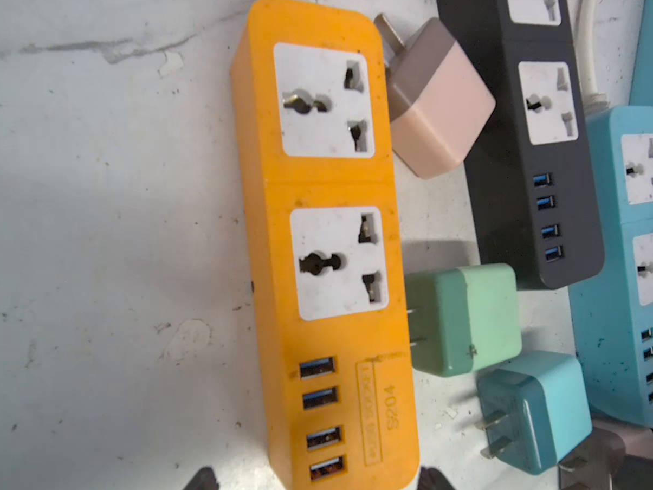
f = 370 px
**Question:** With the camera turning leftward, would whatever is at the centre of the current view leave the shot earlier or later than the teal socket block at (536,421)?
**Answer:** Later.

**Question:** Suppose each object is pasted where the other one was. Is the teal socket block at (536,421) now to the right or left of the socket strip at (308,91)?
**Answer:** Left.

